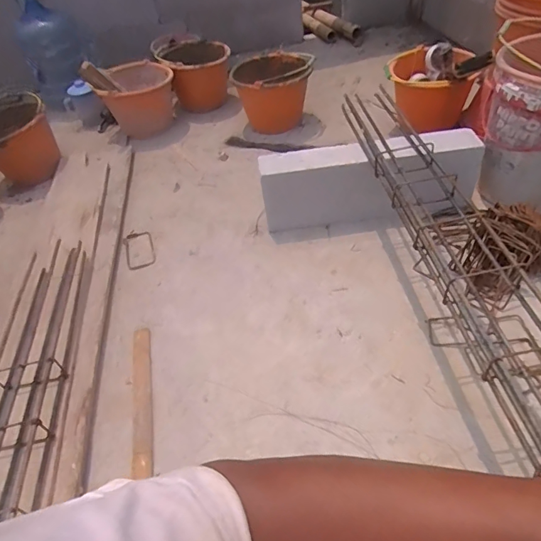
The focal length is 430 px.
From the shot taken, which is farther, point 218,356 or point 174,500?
point 218,356

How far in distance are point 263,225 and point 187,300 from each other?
1.217ft

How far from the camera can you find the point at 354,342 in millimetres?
1027

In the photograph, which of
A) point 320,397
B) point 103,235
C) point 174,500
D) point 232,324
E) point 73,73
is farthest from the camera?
point 73,73

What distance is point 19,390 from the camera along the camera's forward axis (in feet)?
3.20

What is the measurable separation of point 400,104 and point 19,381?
61.65 inches

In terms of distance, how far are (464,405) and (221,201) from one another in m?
0.97

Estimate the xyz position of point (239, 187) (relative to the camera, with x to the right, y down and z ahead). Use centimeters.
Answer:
(-11.0, -29.2, 152.4)

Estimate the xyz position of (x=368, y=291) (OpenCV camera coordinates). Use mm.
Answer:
(256, 55, 1134)

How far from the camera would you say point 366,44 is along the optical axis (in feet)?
8.42

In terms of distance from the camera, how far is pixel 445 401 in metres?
0.91

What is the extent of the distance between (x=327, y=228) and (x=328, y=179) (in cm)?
16.8

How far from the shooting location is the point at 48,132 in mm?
1716

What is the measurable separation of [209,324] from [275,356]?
0.674 ft

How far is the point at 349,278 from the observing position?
1.18 m

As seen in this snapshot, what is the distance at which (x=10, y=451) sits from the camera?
88.0cm

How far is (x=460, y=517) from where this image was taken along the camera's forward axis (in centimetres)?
22.6

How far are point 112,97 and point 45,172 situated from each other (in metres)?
0.43

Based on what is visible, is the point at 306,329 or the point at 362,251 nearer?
the point at 306,329

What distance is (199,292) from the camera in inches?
46.32

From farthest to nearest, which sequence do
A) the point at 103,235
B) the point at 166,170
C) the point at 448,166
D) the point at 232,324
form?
the point at 166,170
the point at 103,235
the point at 448,166
the point at 232,324

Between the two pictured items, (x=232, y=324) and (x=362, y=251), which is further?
(x=362, y=251)

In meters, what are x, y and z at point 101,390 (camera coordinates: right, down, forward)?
(-0.393, 0.278, 1.002)
